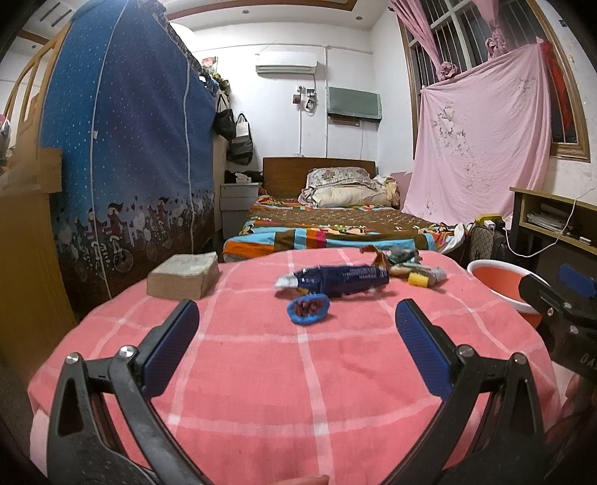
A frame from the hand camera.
what is distance of the surface at column 322, row 138 to the camera
Roughly is fine. Reply in plain English. Answer: Roughly 2.68 meters.
Which is nearer to the camera, would you say: the surface at column 364, row 278 or the surface at column 189, row 139? Reply in plain English. Answer: The surface at column 364, row 278 is closest.
What is the distance between the camera and the surface at column 475, row 130? Roughly is fine. Reply in plain English. Answer: The camera is 1.07 meters from the surface at column 475, row 130.
